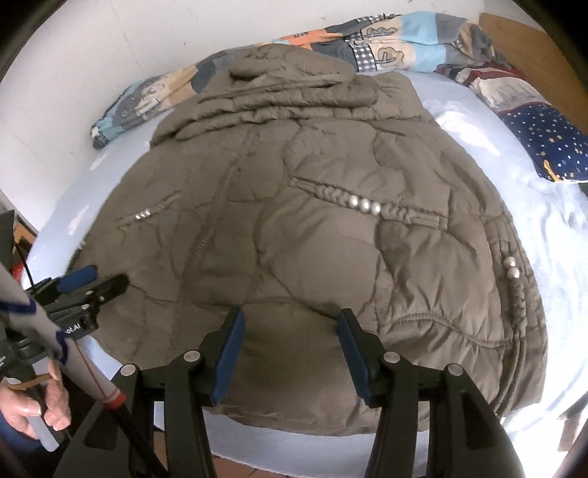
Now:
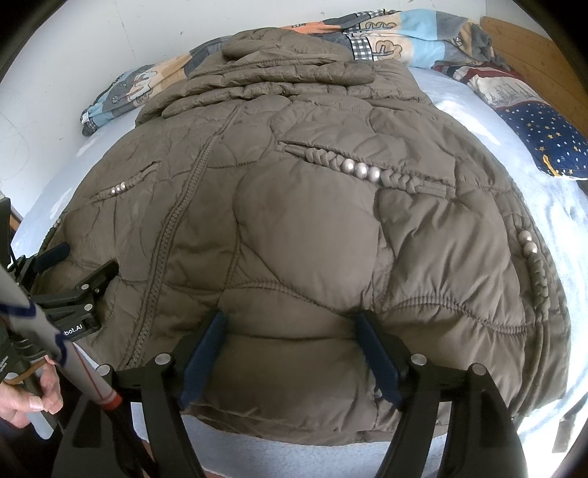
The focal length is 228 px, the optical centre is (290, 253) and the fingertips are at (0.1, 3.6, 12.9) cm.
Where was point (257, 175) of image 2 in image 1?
[274, 210]
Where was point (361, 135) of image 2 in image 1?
[364, 170]
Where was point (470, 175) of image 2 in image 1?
[462, 204]
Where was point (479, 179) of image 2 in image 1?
[470, 208]
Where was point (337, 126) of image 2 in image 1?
[343, 160]
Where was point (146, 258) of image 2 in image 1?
[177, 280]
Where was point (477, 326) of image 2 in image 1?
[463, 341]
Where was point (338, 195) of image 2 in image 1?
[344, 229]
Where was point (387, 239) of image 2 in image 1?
[387, 265]
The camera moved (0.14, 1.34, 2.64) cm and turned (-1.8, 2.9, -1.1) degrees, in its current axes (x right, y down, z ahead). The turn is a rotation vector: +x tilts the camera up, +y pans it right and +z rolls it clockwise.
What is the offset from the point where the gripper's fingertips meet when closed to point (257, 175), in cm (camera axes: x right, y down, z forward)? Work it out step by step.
Same point in image 1: (274, 210)
Lens distortion: too large to triangulate
Depth by eye ≈ 14.9 cm
Right of the camera ≈ -2.3 cm
Down from the camera ≈ -5.4 cm
Offset = (right, down, depth) − fingertips = (-2.3, -5.4, 14.9) − (0.1, 3.6, 12.9) = (-2.4, -9.0, 2.0) cm
Would the fingertips close on that exact spot? no
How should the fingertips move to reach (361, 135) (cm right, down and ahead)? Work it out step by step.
Same point in image 1: (364, 170)
Lens distortion: too large to triangulate
Depth by eye ≈ 15.7 cm
Right of the camera ≈ 5.6 cm
Down from the camera ≈ -9.3 cm
Offset = (right, down, depth) − fingertips = (5.6, -9.3, 15.7) − (0.1, 3.6, 12.9) = (5.5, -12.9, 2.8) cm
Would the fingertips close on that exact spot? no
